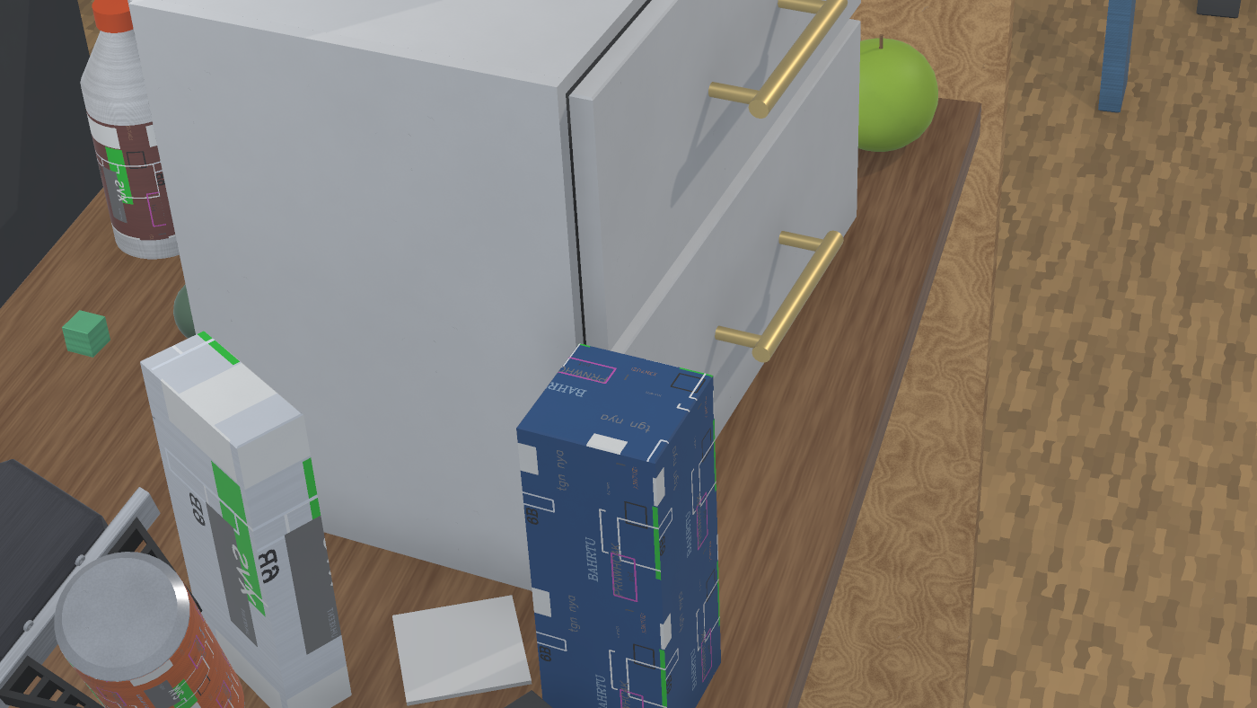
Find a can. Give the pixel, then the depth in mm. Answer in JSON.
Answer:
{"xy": [142, 637], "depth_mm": 871}

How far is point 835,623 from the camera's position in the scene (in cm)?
201.5

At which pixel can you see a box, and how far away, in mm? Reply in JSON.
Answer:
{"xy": [622, 532], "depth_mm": 1039}

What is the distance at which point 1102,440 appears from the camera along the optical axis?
2650mm

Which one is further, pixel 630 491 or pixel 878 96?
pixel 878 96

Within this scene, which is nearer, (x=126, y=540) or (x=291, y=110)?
(x=126, y=540)

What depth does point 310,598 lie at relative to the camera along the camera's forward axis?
1.107m

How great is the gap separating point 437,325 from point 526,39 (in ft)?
0.538

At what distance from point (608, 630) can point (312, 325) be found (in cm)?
22.9

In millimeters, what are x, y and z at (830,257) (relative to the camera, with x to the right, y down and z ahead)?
(117, -56, 1305)

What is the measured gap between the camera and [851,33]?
1.369 m

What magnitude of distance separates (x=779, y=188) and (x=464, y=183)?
291 mm

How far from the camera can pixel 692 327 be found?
3.987ft

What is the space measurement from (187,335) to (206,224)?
24.8 centimetres

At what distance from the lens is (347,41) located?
1.048m

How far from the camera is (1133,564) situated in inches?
97.72

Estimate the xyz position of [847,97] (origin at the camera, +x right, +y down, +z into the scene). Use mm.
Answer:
(135, -158, 1389)

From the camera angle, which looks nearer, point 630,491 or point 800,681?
point 630,491

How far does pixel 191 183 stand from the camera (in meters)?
1.142
